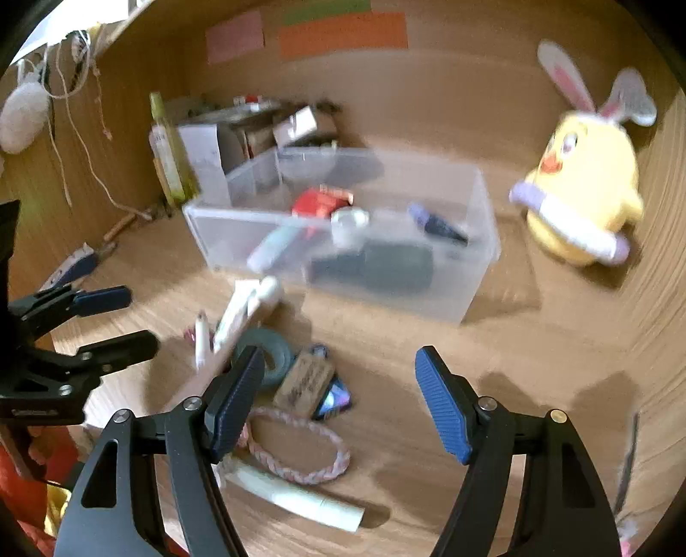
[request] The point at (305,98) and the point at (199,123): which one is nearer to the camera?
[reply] the point at (199,123)
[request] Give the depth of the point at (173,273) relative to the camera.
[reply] 10.6 inches
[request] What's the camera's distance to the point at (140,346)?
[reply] 4.7 inches
